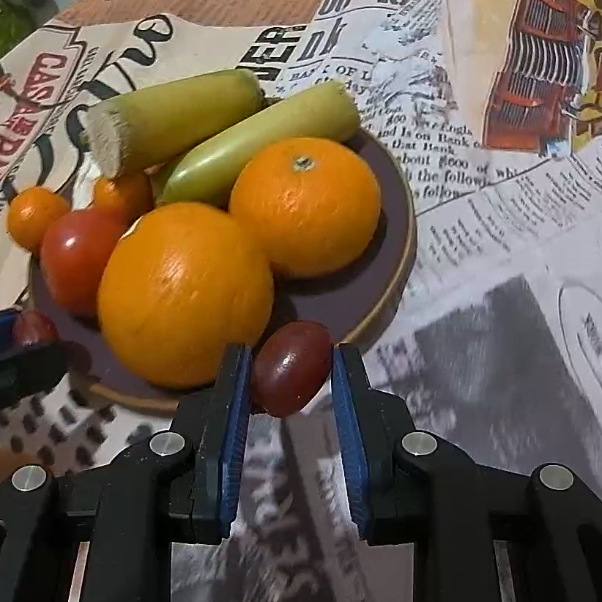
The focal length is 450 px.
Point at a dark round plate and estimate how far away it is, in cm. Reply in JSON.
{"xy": [354, 300], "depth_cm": 17.7}
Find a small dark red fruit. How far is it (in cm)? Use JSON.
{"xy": [293, 363], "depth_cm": 11.3}
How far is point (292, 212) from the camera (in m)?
0.171
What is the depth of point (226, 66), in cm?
34.8
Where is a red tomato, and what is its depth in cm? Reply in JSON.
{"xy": [77, 244], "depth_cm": 17.3}
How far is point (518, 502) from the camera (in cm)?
6.2
